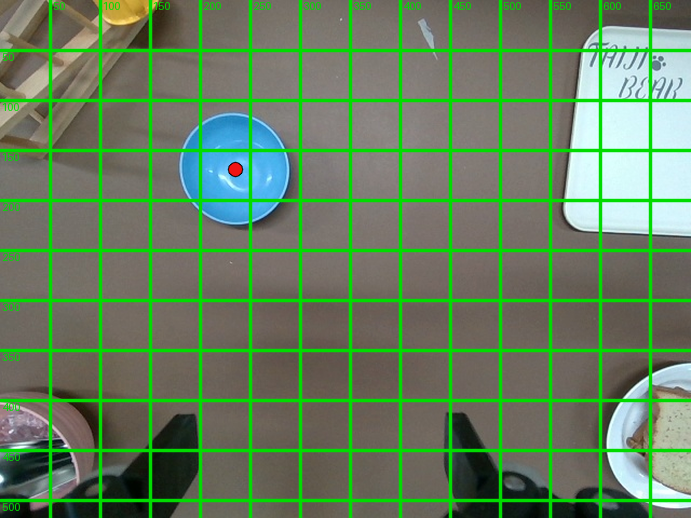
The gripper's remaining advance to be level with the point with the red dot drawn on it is 39.9 cm.
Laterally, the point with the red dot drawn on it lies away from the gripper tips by 14.0 cm left.
